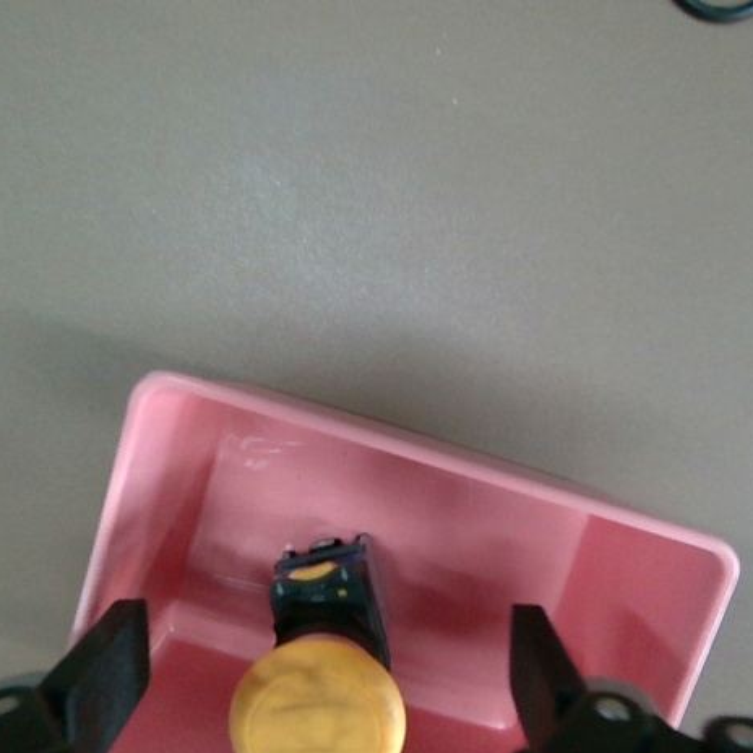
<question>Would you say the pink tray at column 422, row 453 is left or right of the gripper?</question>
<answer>Right</answer>
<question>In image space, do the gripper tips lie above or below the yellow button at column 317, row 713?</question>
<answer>Above</answer>
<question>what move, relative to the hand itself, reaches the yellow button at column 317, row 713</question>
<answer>Left 0.1 inches, down 0.2 inches, back 1.2 inches</answer>
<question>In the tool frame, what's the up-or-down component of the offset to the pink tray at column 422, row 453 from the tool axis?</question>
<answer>Up 1.9 inches</answer>
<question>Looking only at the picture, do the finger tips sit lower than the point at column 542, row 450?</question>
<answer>Yes</answer>
